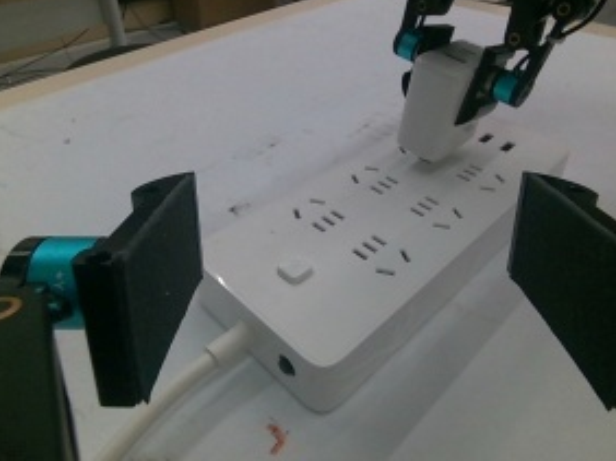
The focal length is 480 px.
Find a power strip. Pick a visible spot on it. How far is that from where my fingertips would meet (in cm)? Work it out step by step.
Where the fingertips would meet: at (355, 230), depth: about 11.4 cm
Power strip: at (335, 269), depth: about 20.1 cm
Ahead = object depth - fingertip depth = 20.1 - 11.4 = 8.7 cm
Right of the fingertips: about -0.1 cm
Down from the fingertips: about 2.3 cm
Straight-line distance = sqrt(ahead^2 + right^2 + down^2) = sqrt(8.7^2 + (-0.1)^2 + 2.3^2) = 9.0 cm
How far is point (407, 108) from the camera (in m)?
0.247
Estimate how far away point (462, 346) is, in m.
0.205
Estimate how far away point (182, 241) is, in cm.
9.7
